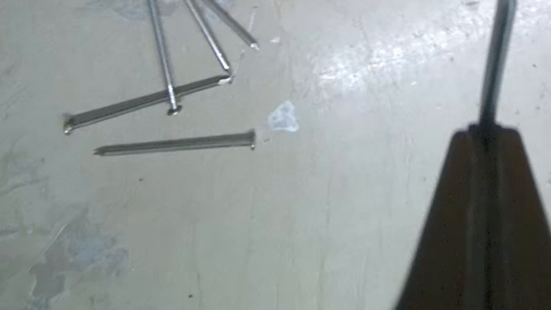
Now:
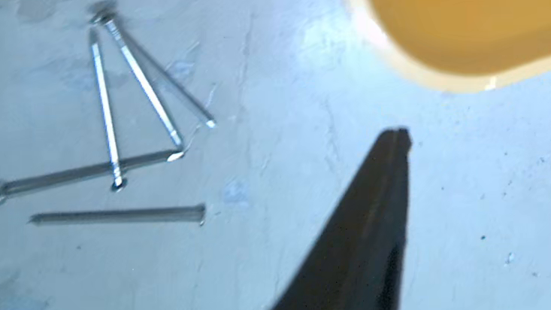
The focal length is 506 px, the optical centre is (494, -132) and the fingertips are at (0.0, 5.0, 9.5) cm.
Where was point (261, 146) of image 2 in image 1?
[302, 67]
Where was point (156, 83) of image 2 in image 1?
[203, 9]
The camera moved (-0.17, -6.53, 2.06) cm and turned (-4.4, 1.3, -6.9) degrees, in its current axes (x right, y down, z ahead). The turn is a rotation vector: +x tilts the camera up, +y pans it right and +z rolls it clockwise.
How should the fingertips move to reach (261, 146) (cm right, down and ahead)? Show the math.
Match in image 1: (302, 67)
Lens distortion: small
Corrected for the turn = (302, 67) rotated by (4.4, -1.3, 6.9) degrees = (274, 1)
Disparity in y = 1 - 146 = -145 px
Pixels from centre = 1 - (-132) = 133 px
Depth = (focal length · move down - pixels from centre · move ahead) / disparity = (506 · (-6.53) - 133 · 2.06) / (-145) = (-3304.18 - 273.98) / (-145) = -3578.16 / (-145) = 24.7 cm
Right of the camera ≈ -11.3 cm
Down from the camera ≈ 12.8 cm
Offset = (right, down, depth) - fingertips = (-11.3, 12.8, 24.7) - (0.0, 5.0, 9.5) = (-11.3, 7.8, 15.2) cm
Between the fingers? no
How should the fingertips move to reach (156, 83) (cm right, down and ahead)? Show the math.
Match in image 1: (203, 9)
Lens distortion: small
Corrected for the turn = (203, 9) rotated by (4.4, -1.3, 6.9) degrees = (180, -67)
Disparity in y = -67 - 83 = -150 px
Pixels from centre = -67 - (-132) = 65 px
Depth = (focal length · move down - pixels from centre · move ahead) / disparity = (506 · (-6.53) - 65 · 2.06) / (-150) = (-3304.18 - 133.9) / (-150) = -3438.08 / (-150) = 22.9 cm
Right of the camera ≈ -15.3 cm
Down from the camera ≈ 9.1 cm
Offset = (right, down, depth) - fingertips = (-15.3, 9.1, 22.9) - (0.0, 5.0, 9.5) = (-15.3, 4.1, 13.4) cm
Between the fingers? no
